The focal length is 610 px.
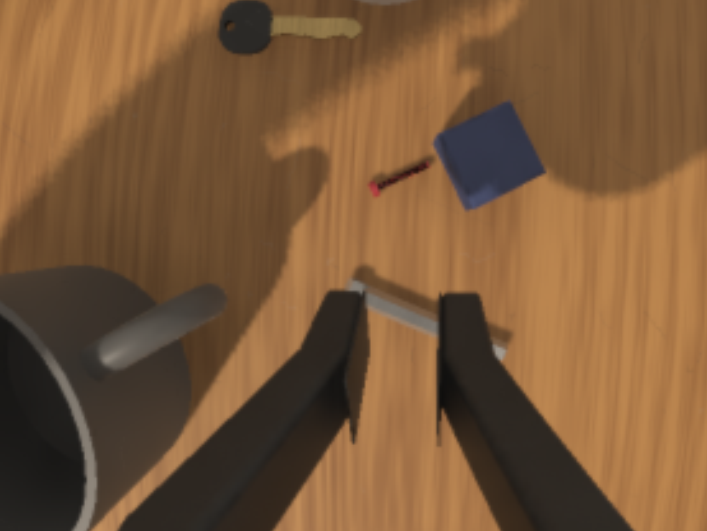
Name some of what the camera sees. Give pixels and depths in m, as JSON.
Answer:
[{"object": "block", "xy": [488, 157], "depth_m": 0.182}, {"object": "key", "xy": [266, 26], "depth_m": 0.206}, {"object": "mug", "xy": [11, 414], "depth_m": 0.216}, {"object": "bolt", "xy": [399, 177], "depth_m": 0.206}]

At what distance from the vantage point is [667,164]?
202mm

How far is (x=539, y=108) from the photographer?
0.204 m

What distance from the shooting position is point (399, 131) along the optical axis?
0.208 metres

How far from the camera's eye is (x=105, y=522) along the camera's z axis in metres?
0.230

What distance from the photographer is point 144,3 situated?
21.1 centimetres

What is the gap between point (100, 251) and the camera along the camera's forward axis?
0.220m

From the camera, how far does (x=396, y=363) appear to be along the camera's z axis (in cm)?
21.5

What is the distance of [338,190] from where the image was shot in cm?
21.2

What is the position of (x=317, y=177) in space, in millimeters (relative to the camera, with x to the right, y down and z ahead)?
(-13, -30, 212)

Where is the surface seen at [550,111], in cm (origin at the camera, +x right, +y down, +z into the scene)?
(7.0, -5.4, 20.4)
